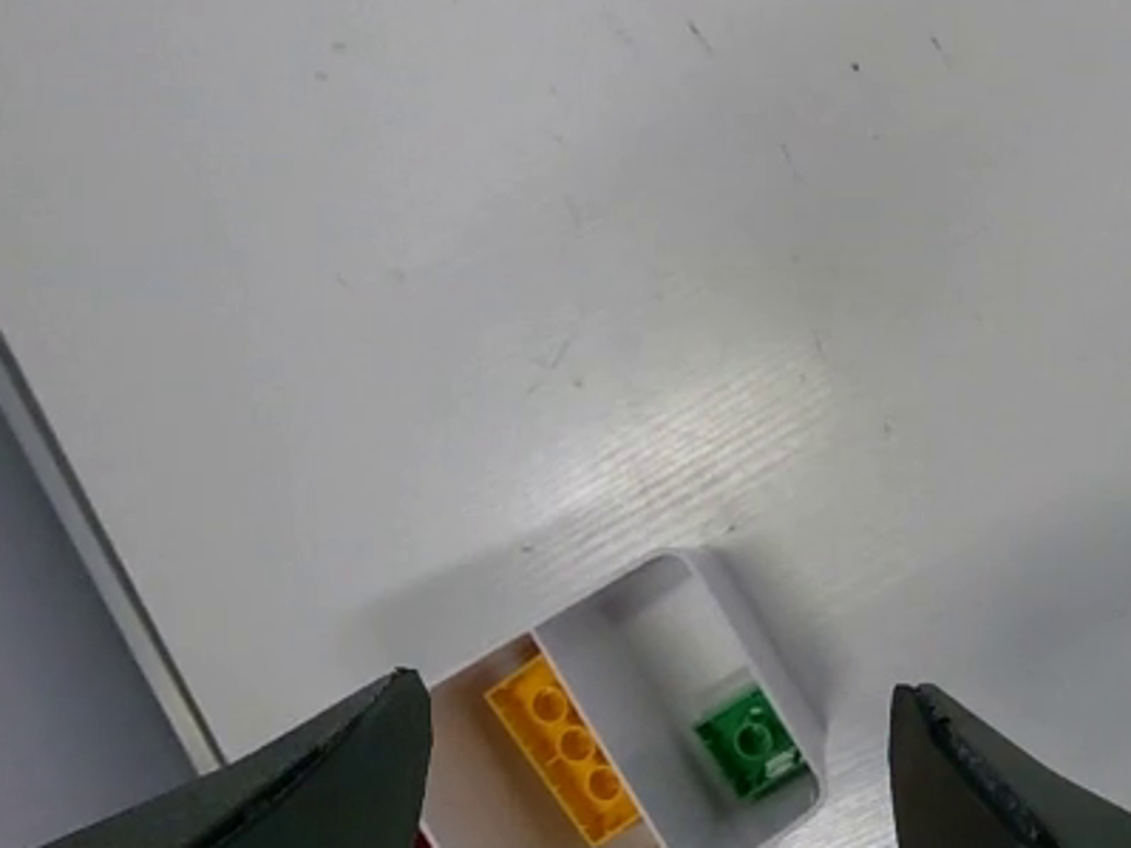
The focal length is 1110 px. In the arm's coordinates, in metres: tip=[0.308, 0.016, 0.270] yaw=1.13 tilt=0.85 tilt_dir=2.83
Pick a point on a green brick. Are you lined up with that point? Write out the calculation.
Green brick: at (744, 738)
Spot straight below the gripper: (797, 588)
Offset right in the image ≈ -0.016 m
Offset up in the image ≈ -0.052 m
Image right, in the arm's axes = (cos(yaw), sin(yaw)) = (cos(1.13), sin(1.13)) = (0.427, 0.904)
Image up, in the arm's axes = (-sin(yaw), cos(yaw)) = (-0.904, 0.427)
Move = offset right × image right + offset up × image up = -0.016 × (0.427, 0.904) + (-0.052) × (-0.904, 0.427) = (0.040, -0.037) m
Target = tip + move = (0.308, 0.016) + (0.040, -0.037) = (0.348, -0.021) m
Length of the move = √(0.040² + (-0.037)²) = 0.054 m
Lined up (within 0.02 m)? 0.054 ≥ 0.02, so no
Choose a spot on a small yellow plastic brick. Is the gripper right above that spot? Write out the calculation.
Small yellow plastic brick: at (528, 701)
Spot straight below the gripper: (797, 588)
Offset right in the image ≈ -0.087 m
Offset up in the image ≈ -0.036 m
Image right, in the arm's axes = (cos(yaw), sin(yaw)) = (cos(1.13), sin(1.13)) = (0.427, 0.904)
Image up, in the arm's axes = (-sin(yaw), cos(yaw)) = (-0.904, 0.427)
Move = offset right × image right + offset up × image up = -0.087 × (0.427, 0.904) + (-0.036) × (-0.904, 0.427) = (-0.005, -0.094) m
Target = tip + move = (0.308, 0.016) + (-0.005, -0.094) = (0.303, -0.078) m
Length of the move = √((-0.005)² + (-0.094)²) = 0.094 m
Lined up (within 0.02 m)? 0.094 ≥ 0.02, so no
